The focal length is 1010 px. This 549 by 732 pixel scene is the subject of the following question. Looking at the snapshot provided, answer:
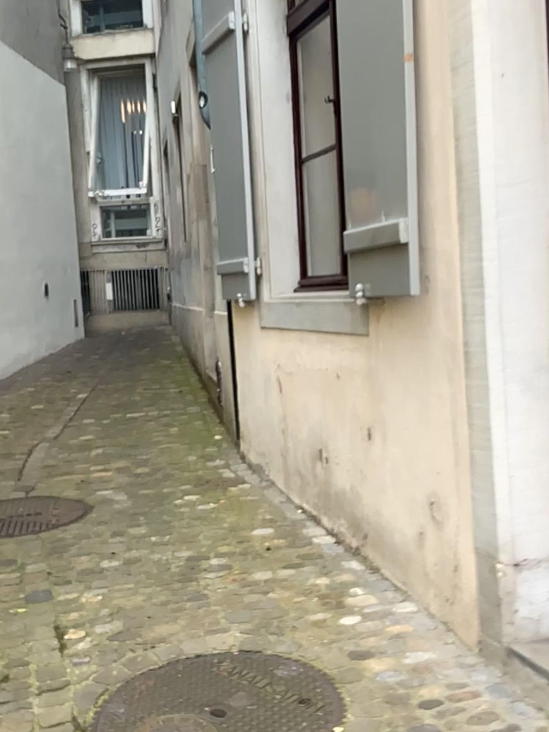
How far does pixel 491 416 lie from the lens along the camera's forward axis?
286 cm

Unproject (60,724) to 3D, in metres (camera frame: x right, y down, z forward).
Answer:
(-0.59, 0.99, 2.80)

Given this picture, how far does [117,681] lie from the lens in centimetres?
302

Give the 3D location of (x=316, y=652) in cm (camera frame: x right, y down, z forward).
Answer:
(13, 89, 314)

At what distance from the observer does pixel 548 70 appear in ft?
9.04

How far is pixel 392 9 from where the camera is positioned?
313 centimetres

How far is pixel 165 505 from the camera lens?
477 cm

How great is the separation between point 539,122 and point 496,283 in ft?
1.49

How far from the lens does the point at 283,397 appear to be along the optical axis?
4861mm

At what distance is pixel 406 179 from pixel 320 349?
126 centimetres

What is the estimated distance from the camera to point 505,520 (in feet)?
9.45

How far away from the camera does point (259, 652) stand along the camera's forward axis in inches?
124

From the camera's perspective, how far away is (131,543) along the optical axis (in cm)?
424

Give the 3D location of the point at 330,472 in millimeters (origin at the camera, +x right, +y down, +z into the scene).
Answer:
(238, 453, 4267)
